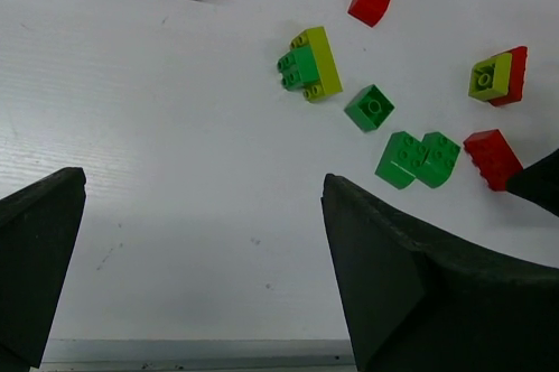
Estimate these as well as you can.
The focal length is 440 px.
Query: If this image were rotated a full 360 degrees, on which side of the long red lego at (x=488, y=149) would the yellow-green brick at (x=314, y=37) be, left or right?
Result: Left
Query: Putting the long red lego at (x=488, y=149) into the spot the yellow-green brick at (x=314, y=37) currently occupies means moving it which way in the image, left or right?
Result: Left
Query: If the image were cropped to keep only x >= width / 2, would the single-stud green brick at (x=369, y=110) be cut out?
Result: No
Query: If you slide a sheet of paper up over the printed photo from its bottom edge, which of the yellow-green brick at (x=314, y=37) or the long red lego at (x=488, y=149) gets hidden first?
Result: The long red lego
